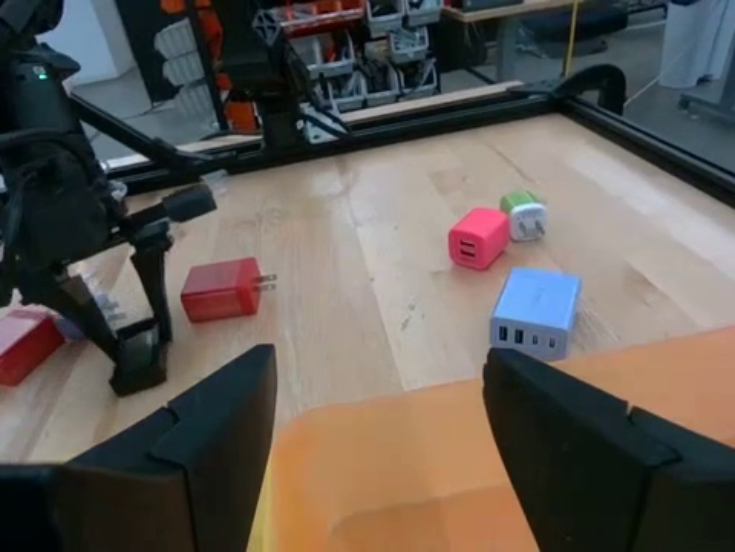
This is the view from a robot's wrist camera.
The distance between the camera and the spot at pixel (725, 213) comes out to 16.4 inches.
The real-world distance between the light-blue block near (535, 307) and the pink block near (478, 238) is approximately 3.4 inches.
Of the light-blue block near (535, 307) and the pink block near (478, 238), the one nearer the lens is the light-blue block.
